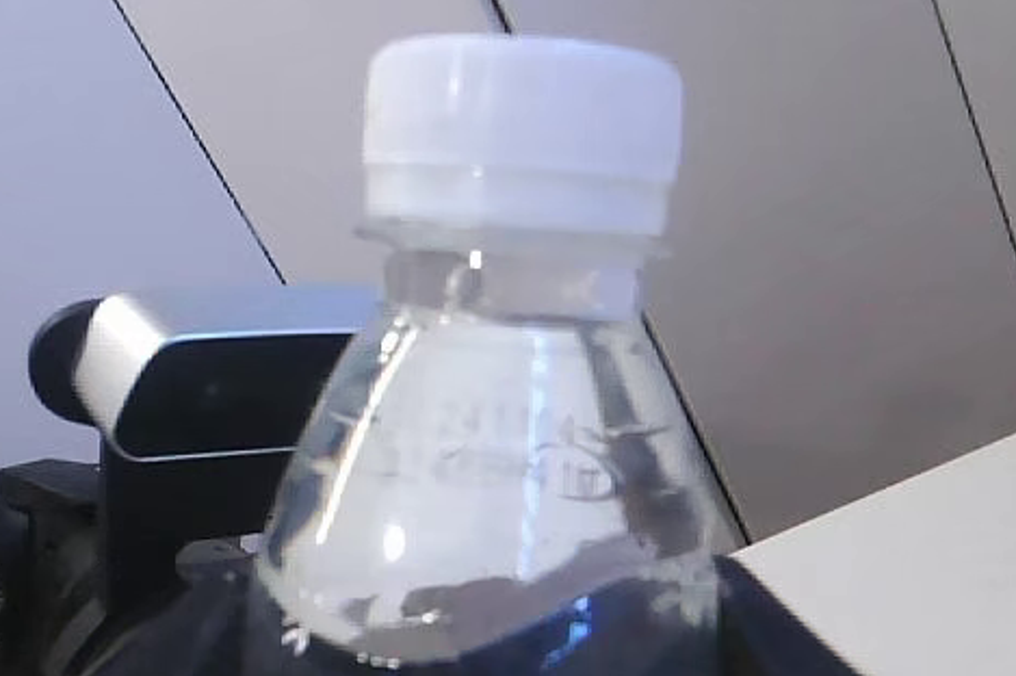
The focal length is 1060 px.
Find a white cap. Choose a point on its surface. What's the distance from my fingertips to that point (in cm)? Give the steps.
Where the fingertips would meet: at (464, 589), depth ≈ 12.1 cm
White cap: at (492, 131), depth ≈ 9.8 cm
Ahead = object depth − fingertip depth = 9.8 − 12.1 = -2.3 cm
Right of the fingertips ≈ 0.3 cm
Down from the fingertips ≈ -4.7 cm
Total distance = √(ahead² + right² + down²) = √((-2.3)² + 0.3² + (-4.7)²) = 5.2 cm
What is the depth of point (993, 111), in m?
1.203
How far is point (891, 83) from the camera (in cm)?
118.8
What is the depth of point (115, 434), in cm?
18.1
